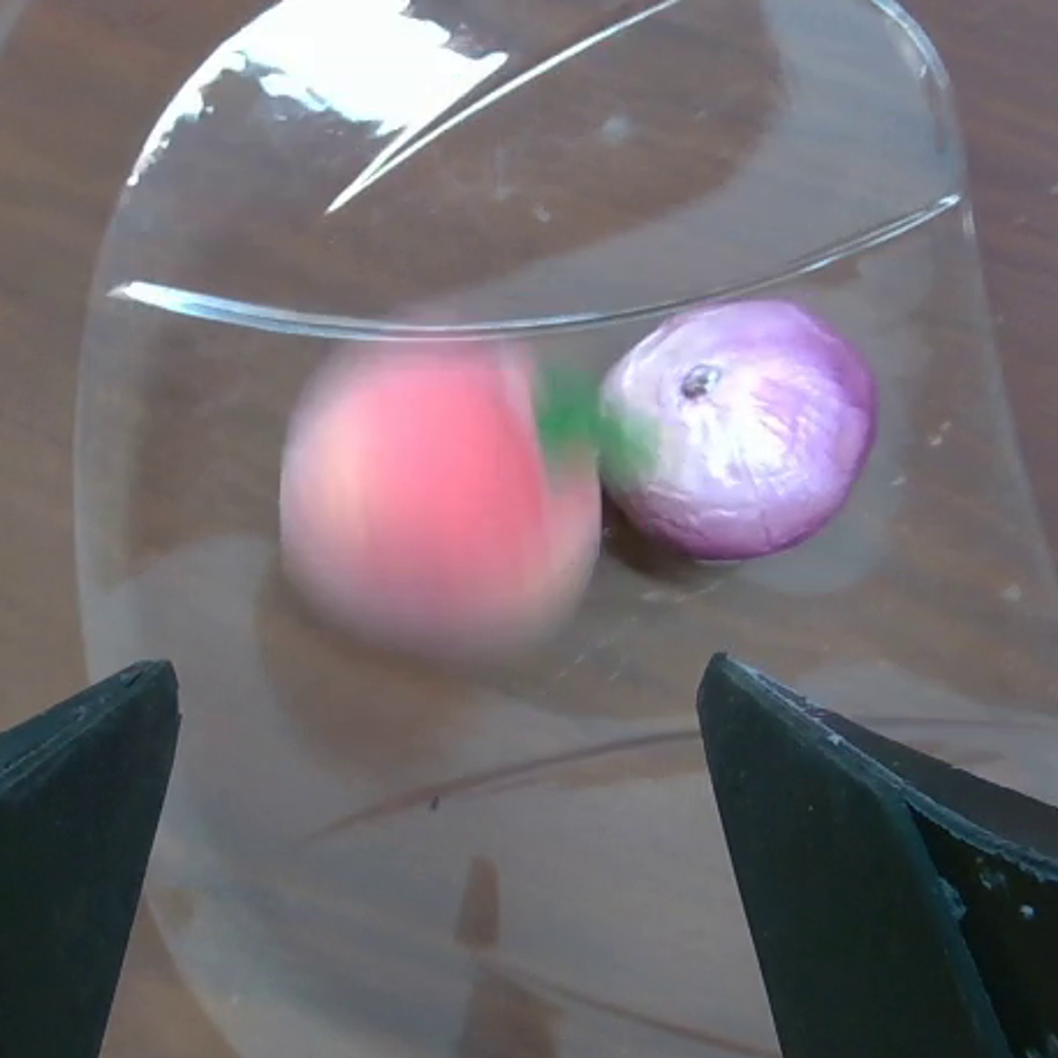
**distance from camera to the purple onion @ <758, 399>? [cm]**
Roughly 23.4 cm

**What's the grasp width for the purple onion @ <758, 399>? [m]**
Roughly 0.058 m

